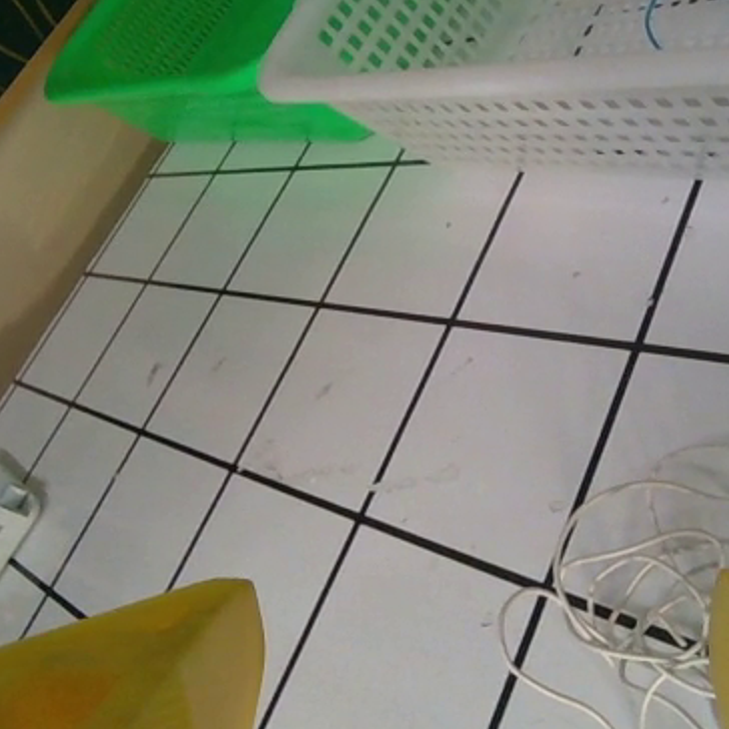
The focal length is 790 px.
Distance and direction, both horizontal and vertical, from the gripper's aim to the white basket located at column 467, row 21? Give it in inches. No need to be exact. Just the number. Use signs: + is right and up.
0, 1
